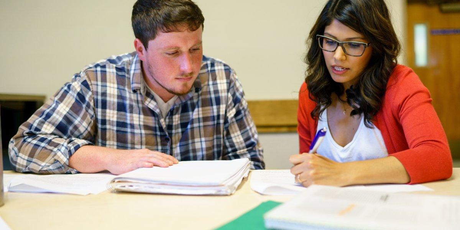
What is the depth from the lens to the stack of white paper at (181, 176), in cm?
96.5
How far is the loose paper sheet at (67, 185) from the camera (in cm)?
108.0
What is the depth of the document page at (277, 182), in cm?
99.9
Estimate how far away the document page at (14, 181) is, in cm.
119.6
